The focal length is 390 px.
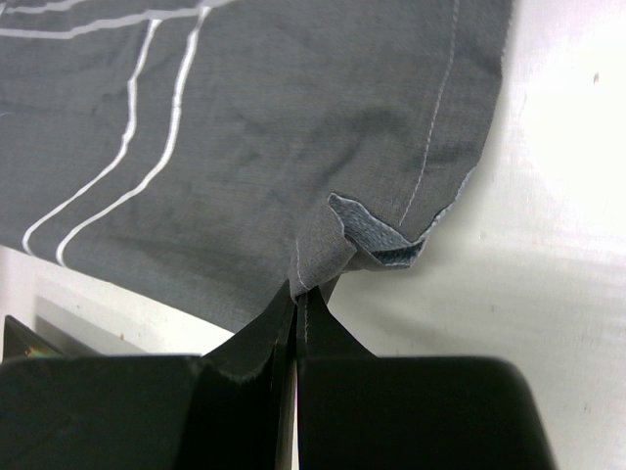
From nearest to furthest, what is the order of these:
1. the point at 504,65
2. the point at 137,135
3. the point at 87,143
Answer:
1. the point at 504,65
2. the point at 137,135
3. the point at 87,143

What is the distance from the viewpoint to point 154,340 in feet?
0.90

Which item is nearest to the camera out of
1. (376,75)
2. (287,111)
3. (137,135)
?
(376,75)

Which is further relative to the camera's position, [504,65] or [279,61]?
[279,61]

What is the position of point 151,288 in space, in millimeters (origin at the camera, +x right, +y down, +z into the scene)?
(-97, 30, 227)

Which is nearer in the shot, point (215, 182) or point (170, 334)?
point (215, 182)

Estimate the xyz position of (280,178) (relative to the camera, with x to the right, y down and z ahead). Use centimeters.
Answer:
(-1.7, -3.0, 19.5)

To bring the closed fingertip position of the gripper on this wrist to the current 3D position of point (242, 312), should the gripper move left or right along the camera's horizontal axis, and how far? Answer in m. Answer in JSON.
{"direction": "left", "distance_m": 0.032}

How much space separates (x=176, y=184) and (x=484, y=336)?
188mm

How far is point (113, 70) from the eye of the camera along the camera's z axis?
272 millimetres

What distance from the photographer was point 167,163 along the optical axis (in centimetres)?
24.3

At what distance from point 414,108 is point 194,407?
14.9 centimetres

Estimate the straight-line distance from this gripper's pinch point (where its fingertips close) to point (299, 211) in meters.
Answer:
0.05

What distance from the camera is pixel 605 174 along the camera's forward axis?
0.418 feet

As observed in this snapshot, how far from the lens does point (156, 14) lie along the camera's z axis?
0.796 ft

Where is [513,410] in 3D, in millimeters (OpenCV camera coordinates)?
(16, 14, 30)

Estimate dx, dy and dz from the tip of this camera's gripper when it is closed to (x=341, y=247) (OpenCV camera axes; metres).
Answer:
(0.015, -0.016, -0.012)

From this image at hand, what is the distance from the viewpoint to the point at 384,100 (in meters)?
0.16

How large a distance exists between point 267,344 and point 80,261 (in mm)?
228

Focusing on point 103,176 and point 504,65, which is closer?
point 504,65

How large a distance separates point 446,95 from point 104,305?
0.962 ft

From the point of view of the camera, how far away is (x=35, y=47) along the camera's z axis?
1.084 feet

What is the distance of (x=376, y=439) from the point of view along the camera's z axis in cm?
2.9

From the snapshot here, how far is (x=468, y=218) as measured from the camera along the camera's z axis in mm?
152

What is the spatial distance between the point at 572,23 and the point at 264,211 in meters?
0.15

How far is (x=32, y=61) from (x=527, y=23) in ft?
1.27

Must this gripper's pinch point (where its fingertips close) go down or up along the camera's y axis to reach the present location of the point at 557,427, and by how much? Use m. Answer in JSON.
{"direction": "down", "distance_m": 0.049}
